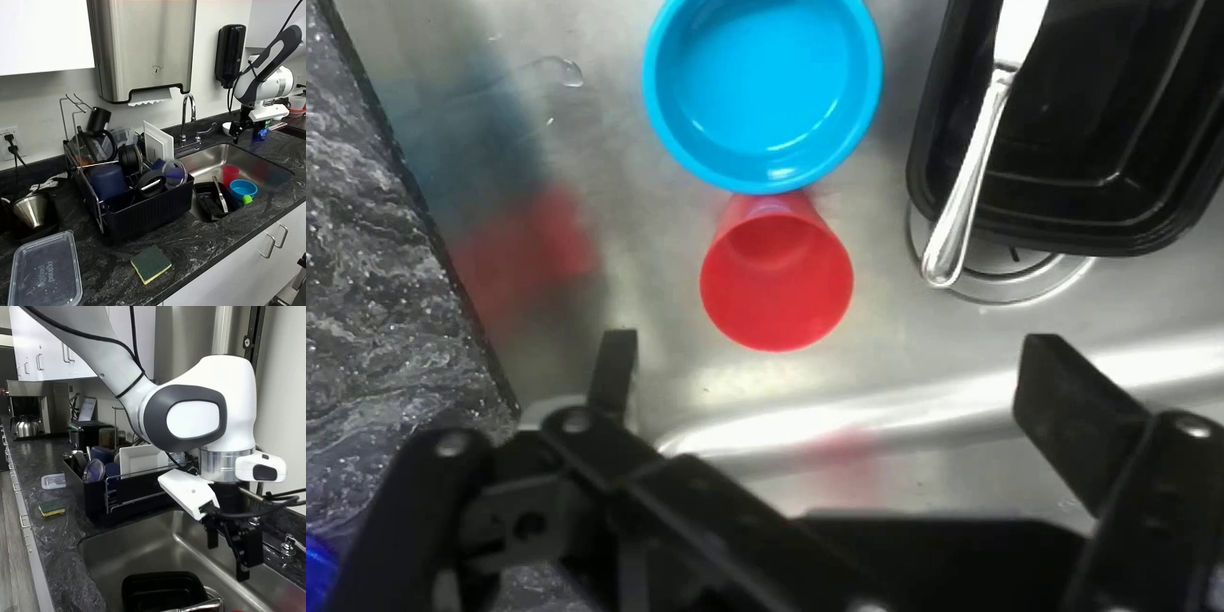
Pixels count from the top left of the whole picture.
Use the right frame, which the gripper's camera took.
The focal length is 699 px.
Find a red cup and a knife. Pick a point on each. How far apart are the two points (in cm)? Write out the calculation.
Red cup: at (776, 283), depth ≈ 40.1 cm
Knife: at (981, 153), depth ≈ 36.4 cm
Offset across the image ≈ 12.3 cm
Depth offset = 40.1 - 36.4 = 3.7 cm
Total distance = sqrt(offset across the image^2 + depth offset^2) = sqrt(12.3^2 + 3.7^2) = 12.8 cm
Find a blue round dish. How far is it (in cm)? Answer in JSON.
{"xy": [762, 69], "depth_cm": 37.4}
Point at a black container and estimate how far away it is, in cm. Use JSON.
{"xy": [1123, 126], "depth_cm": 38.2}
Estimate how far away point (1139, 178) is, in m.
0.382
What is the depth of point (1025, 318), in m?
0.431
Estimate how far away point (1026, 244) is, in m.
0.380
